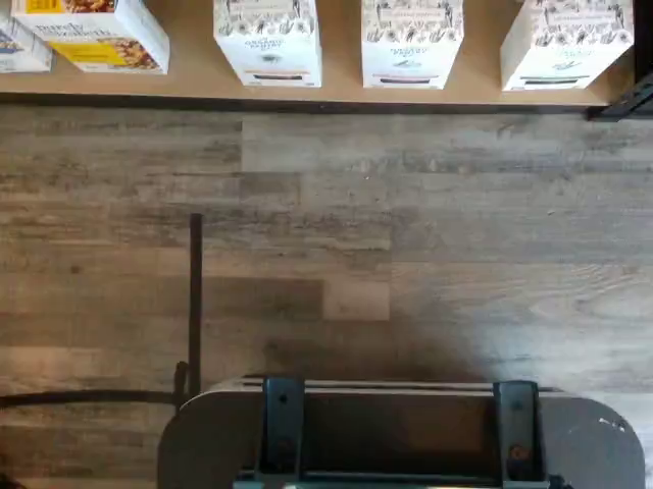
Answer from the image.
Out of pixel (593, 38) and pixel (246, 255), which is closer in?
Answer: Pixel (593, 38).
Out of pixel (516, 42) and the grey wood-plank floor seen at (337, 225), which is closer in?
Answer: Pixel (516, 42).
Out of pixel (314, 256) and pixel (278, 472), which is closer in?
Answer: Pixel (278, 472).
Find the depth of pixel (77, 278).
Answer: About 1.004 metres.
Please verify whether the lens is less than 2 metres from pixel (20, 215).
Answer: Yes.
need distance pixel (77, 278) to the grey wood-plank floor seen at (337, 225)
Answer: About 0.431 metres.
